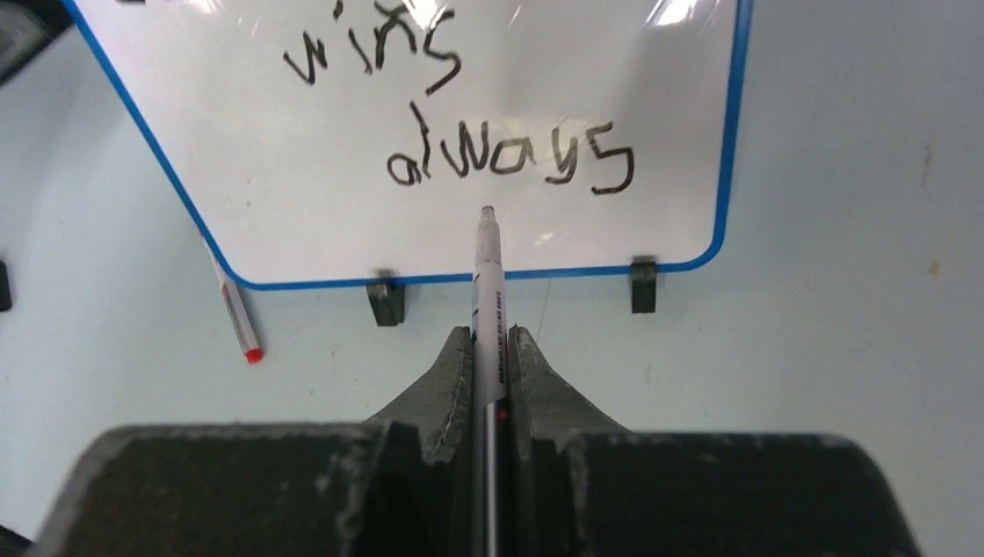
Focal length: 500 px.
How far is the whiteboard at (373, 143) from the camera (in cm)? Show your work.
Actual size ≈ 29.9 cm
Opposite edges: (150, 143), (733, 143)
Apparent size = 733 - 150 = 583 px
Distance from the camera = focal length * actual size / apparent size = 500 * 29.9 / 583 = 25.6 cm
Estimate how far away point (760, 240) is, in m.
0.286
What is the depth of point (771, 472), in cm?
3.2
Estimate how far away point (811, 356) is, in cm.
27.0
